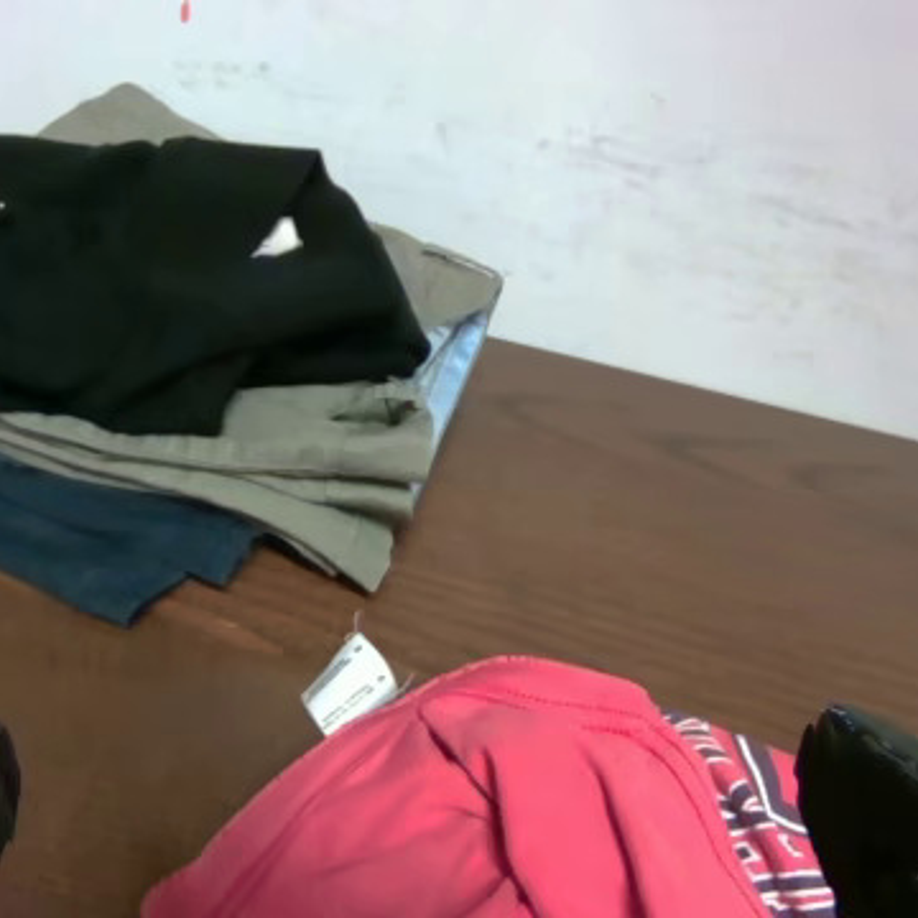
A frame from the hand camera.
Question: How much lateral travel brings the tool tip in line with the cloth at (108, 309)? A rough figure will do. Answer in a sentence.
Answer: In the left-right direction, the cloth at (108, 309) is displaced from the claw by 12 cm to the left.

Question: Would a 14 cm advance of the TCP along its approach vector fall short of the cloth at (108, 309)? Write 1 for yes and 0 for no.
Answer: 1

